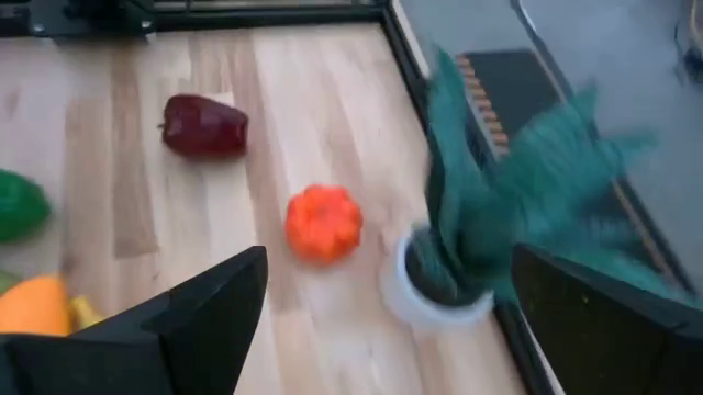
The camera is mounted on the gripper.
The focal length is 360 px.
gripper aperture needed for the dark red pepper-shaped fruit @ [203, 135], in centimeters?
The dark red pepper-shaped fruit @ [203, 135]: about 7.8 centimeters.
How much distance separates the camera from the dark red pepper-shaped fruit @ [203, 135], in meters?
Roughly 0.353 meters.
